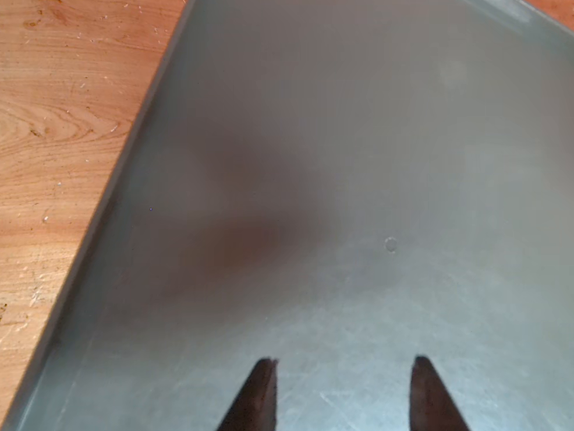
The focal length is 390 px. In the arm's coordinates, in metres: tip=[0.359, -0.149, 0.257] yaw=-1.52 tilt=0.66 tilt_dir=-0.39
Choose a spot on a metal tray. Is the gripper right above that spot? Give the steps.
Metal tray: at (388, 186)
Going straight down, the gripper lands at: (309, 338)
Offset right in the image ≈ 0.027 m
Offset up in the image ≈ 0.046 m
Image right, in the arm's axes = (cos(yaw), sin(yaw)) = (cos(-1.52), sin(-1.52)) = (0.051, -0.999)
Image up, in the arm's axes = (-sin(yaw), cos(yaw)) = (0.999, 0.051)
Move = offset right * image right + offset up * image up = 0.027 * (0.051, -0.999) + 0.046 * (0.999, 0.051) = (0.047, -0.025) m
Goal = tip + move = (0.359, -0.149) + (0.047, -0.025) = (0.406, -0.174) m
Distance to move = sqrt(0.047^2 + (-0.025)^2) = 0.053 m
Lined up (within 0.02 m)? 0.053 >= 0.02, so no
